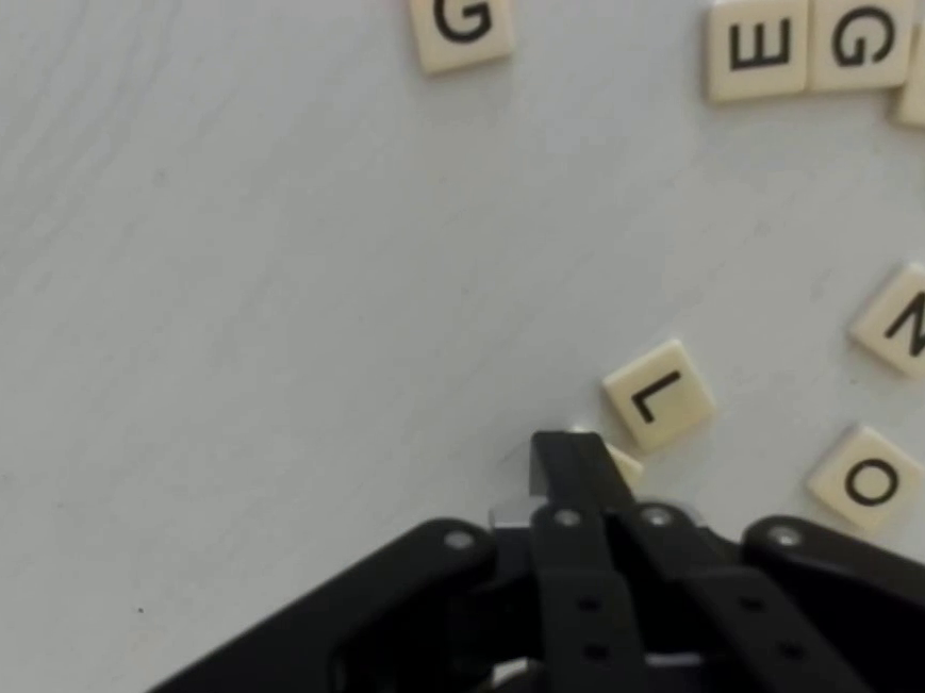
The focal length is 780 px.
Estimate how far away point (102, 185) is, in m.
0.163
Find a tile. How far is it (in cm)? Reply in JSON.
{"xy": [770, 65], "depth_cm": 15.0}
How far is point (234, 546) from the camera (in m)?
0.185
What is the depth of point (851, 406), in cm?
17.1
